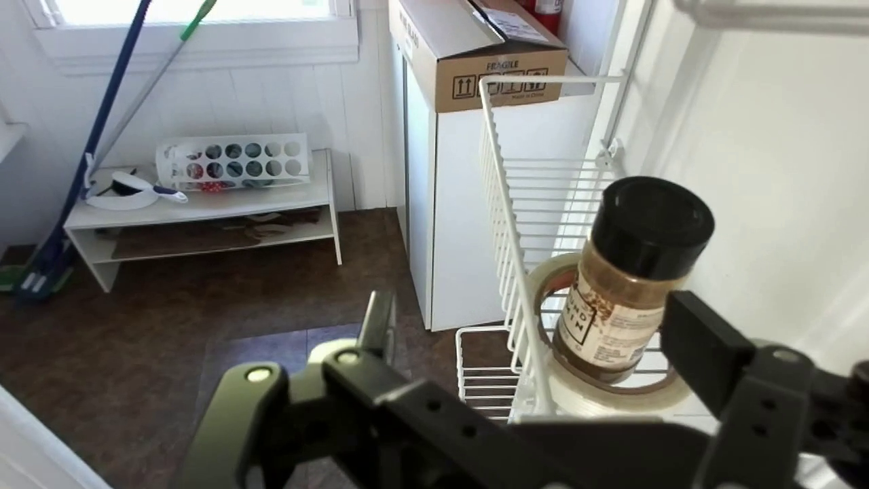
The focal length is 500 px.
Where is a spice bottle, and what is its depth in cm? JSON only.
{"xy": [653, 226], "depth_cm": 18.7}
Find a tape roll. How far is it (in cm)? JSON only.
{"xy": [586, 398], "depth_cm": 22.6}
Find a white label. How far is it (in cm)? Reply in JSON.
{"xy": [605, 330], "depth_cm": 21.8}
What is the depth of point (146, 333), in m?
1.482
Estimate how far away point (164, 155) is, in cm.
143.5
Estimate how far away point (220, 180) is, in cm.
145.7
